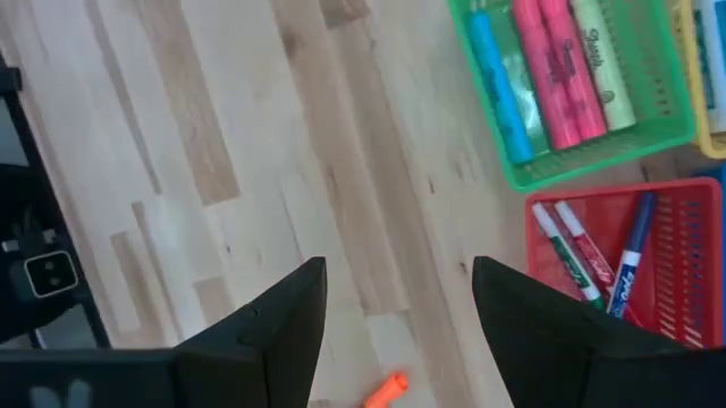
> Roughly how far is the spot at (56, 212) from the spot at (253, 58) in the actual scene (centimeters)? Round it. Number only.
30
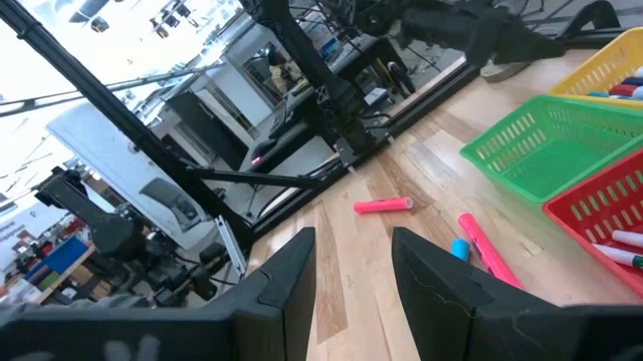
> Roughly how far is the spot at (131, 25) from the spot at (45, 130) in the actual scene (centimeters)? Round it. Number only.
153
